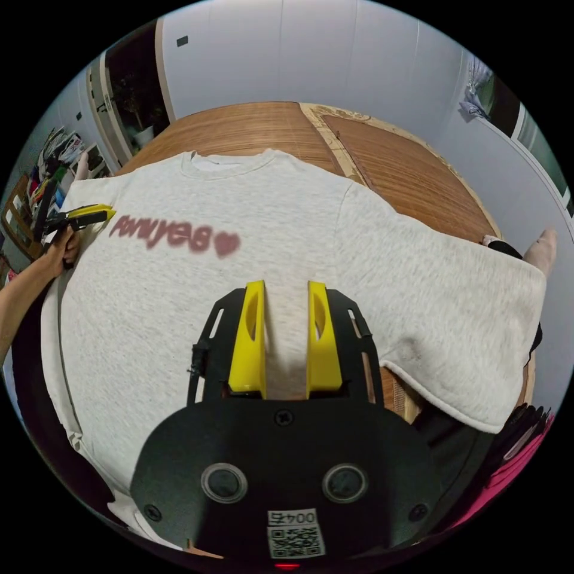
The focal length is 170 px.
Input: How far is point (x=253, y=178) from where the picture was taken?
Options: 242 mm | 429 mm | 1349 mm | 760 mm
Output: 242 mm
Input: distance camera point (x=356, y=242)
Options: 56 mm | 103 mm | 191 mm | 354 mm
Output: 191 mm
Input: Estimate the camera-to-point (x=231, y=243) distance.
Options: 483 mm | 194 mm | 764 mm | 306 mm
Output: 194 mm
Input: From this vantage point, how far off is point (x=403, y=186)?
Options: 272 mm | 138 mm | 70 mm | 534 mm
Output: 272 mm
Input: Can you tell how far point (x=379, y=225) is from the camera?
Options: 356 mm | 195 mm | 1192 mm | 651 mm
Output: 195 mm
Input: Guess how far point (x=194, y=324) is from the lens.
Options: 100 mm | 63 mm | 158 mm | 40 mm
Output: 158 mm
